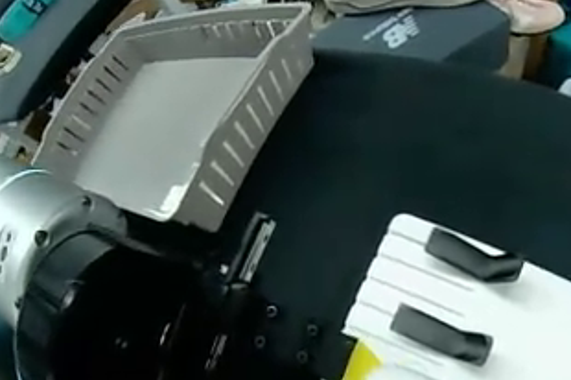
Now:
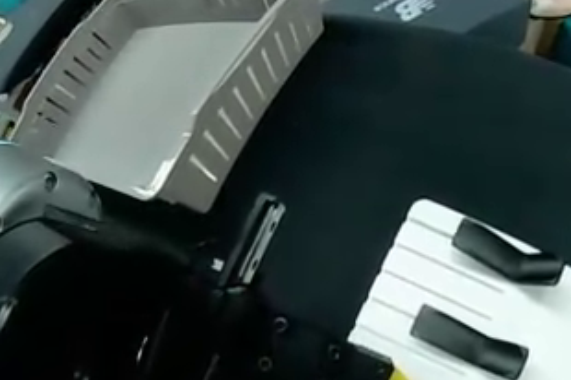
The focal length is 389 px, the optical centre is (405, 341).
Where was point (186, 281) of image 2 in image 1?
[200, 280]
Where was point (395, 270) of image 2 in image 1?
[378, 276]
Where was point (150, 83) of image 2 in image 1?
[160, 115]
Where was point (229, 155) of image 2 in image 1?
[234, 181]
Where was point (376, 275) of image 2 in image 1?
[362, 281]
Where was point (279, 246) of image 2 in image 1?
[273, 255]
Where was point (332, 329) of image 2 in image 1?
[324, 325]
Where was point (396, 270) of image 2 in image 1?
[379, 276]
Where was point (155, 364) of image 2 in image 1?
[174, 344]
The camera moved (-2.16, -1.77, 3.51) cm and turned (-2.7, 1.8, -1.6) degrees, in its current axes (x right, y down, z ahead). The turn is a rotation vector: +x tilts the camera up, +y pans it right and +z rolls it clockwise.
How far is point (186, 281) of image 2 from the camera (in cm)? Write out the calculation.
Same point in image 1: (200, 280)
Lens distortion: too large to triangulate
Depth by eye ≈ 11.7 cm
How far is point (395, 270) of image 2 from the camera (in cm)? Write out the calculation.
Same point in image 1: (378, 276)
Lens distortion: small
Corrected for the turn = (378, 276) rotated by (2.7, -1.8, 1.6) degrees = (367, 256)
Shift in x = 367 - 395 = -28 px
Pixels from centre = 367 - 405 = -38 px
Depth = (focal length · move right - pixels from centre · move ahead) / shift = (389 · (-2.16) - (-38) · 3.51) / (-28) = (-840.24 - (-133.38)) / (-28) = -706.86 / (-28) = 25.2 cm
